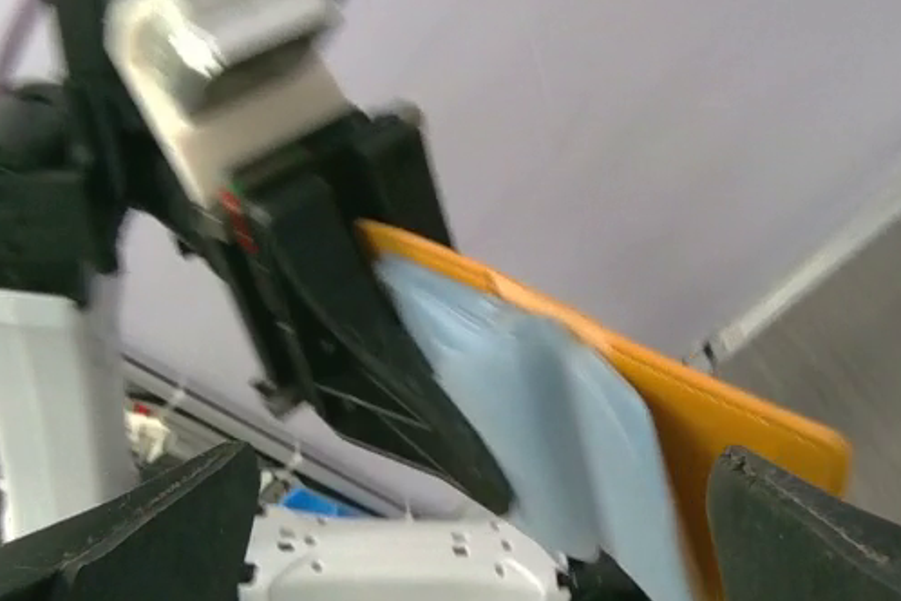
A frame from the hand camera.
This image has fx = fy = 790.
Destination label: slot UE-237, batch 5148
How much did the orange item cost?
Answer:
Can't tell from the photo.
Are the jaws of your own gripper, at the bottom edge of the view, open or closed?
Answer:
They are open, with a wide gap between them.
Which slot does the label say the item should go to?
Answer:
UE-237
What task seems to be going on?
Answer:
Handling an orange and light-blue item with two grippers.
Q: how far are the fingertips from the spot seen at 585,415?
Answer:
0.053 m
